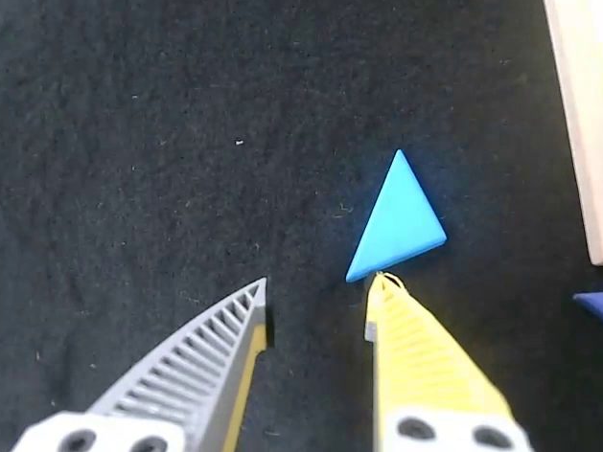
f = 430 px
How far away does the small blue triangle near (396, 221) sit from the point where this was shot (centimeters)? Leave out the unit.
14.0
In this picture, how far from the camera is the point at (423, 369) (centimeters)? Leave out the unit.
9.3
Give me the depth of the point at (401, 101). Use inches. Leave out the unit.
6.1
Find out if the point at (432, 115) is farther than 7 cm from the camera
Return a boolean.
True
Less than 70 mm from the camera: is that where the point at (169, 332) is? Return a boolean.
False
